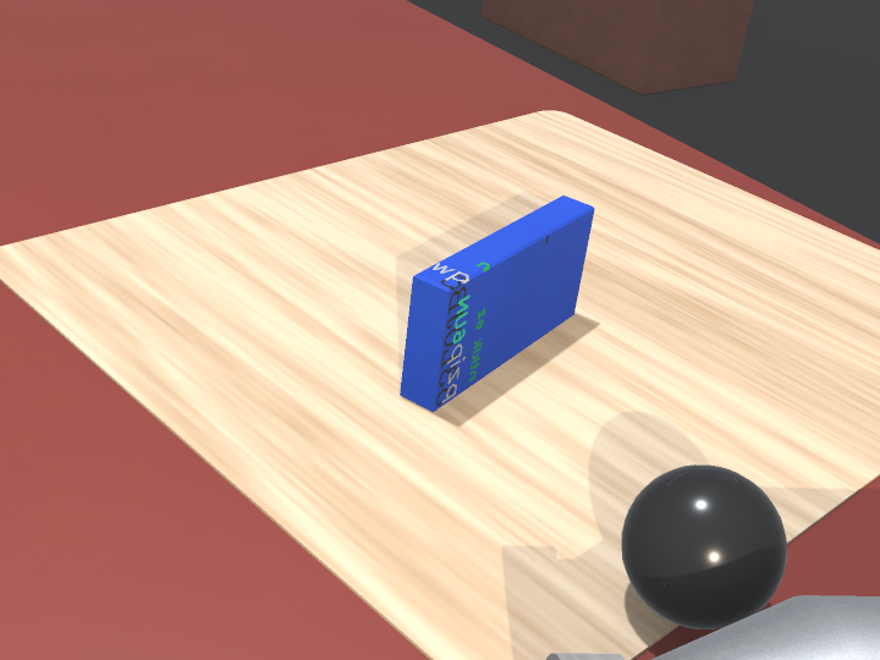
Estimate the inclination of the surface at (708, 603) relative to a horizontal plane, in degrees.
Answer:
89
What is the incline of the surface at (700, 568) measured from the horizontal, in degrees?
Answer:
66
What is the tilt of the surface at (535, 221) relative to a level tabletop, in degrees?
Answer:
0
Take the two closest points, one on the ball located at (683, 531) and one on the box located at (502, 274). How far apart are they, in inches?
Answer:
3.1
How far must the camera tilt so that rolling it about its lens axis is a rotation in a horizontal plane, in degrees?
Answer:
59
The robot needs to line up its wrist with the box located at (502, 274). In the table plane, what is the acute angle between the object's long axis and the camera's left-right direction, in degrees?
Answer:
54
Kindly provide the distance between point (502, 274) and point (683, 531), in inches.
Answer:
4.6
